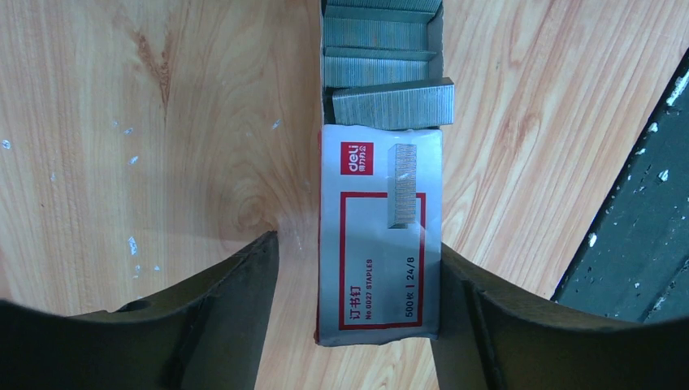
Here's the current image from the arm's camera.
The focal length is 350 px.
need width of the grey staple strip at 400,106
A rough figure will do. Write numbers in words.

Thirteen millimetres.

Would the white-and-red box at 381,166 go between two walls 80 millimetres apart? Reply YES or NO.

YES.

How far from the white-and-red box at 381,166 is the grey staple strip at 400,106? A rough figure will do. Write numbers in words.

Eighteen millimetres.

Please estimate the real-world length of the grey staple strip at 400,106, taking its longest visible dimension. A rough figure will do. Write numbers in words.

Thirty-five millimetres.

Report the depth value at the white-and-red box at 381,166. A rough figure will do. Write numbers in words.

One hundred six millimetres.

